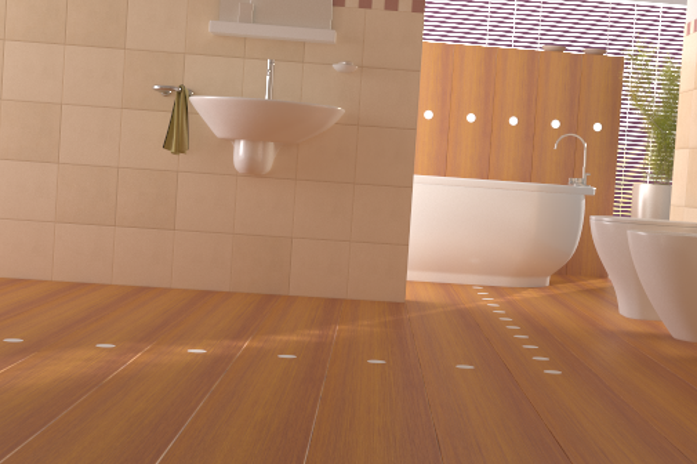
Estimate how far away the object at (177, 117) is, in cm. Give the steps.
Edges: (186, 88), (171, 153)
Real size: about 29.0 cm
Size in the image = sqrt((186 - 171)^2 + (153 - 88)^2) = 67 px
Focal length: about 1220 px
Distance = focal length * real size / size in the image = 1220 * 29.0 / 67 = 528.1 cm
